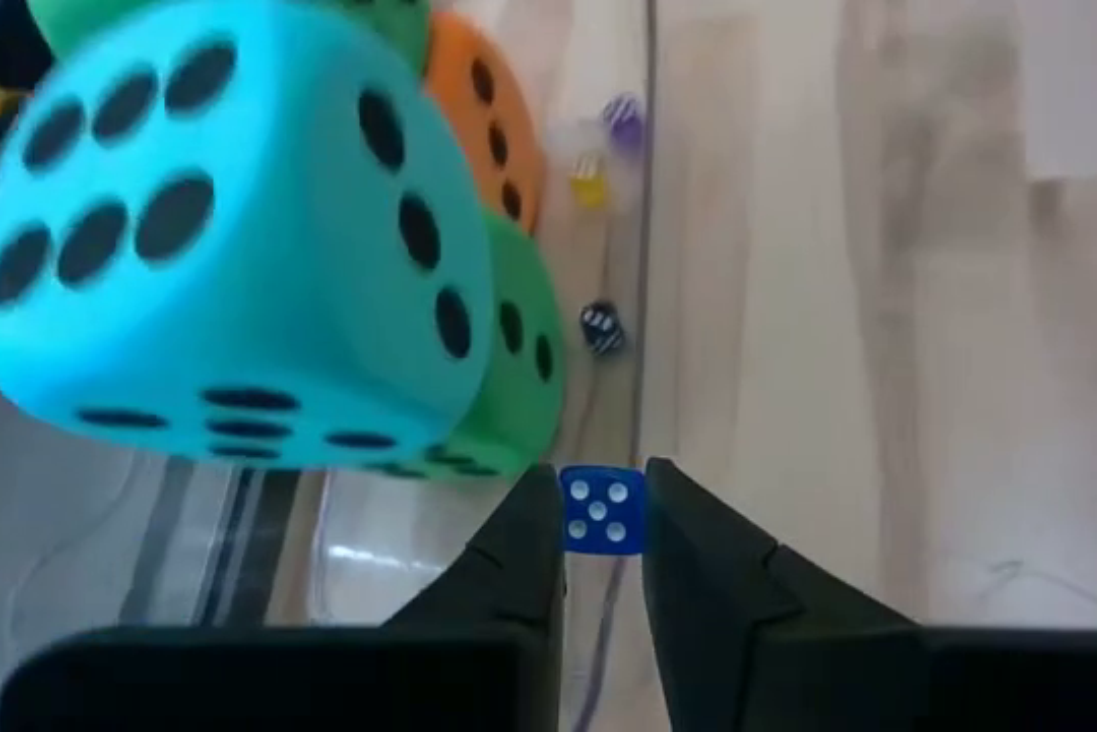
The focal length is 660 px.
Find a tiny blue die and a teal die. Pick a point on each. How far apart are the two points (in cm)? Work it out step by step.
Tiny blue die: pixel (598, 489), depth ≈ 10.2 cm
Teal die: pixel (214, 224), depth ≈ 9.8 cm
Offset in the image plane ≈ 7.1 cm
Depth offset = 10.2 − 9.8 = 0.4 cm
Distance = √(offset in the image plane² + depth offset²) = √(7.1² + 0.4²) = 7.1 cm
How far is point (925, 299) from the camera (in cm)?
21.5
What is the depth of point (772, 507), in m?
0.212
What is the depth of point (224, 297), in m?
0.096
